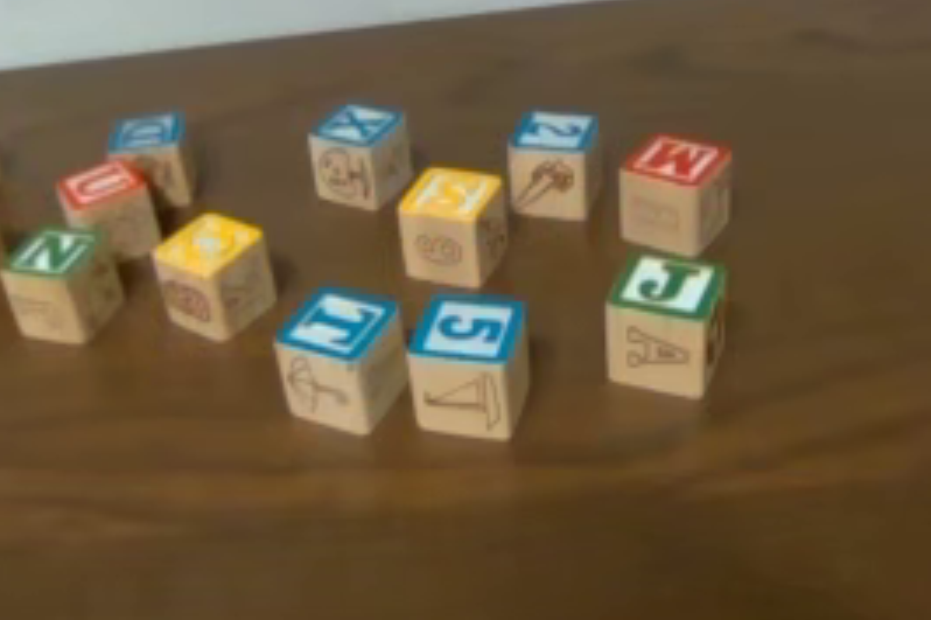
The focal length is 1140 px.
What width must the gripper clear to close on the yellow-faced cube at pixel (215, 267) (cm)? Reply in plain English. Answer: Somewhere near 3.7 centimeters.
What depth does the camera see the yellow-faced cube at pixel (215, 267) at (cm)? Reply in plain English. Answer: 38.6 centimeters, roughly.
